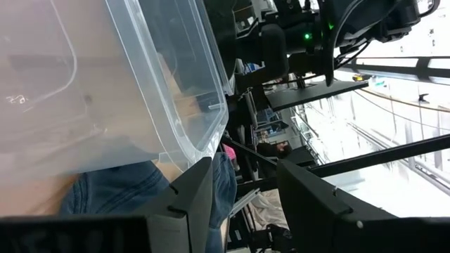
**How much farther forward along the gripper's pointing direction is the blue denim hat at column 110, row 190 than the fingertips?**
About 3.4 in

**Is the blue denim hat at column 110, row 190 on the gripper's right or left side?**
Left

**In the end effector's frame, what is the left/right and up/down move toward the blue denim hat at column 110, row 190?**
4.8 in to the left; 2.9 in down

